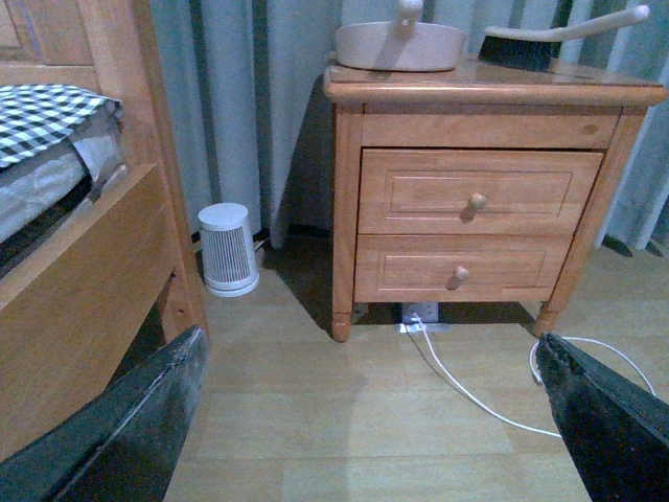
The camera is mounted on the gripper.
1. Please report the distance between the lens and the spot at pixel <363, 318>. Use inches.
36.1 inches
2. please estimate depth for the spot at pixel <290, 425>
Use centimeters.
68.8 centimeters
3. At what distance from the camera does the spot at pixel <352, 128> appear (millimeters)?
614 millimeters
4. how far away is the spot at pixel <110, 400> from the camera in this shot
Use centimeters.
7.4 centimeters
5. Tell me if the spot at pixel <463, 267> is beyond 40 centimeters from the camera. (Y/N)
Y
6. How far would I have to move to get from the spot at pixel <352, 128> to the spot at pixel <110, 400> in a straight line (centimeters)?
58.6 centimeters
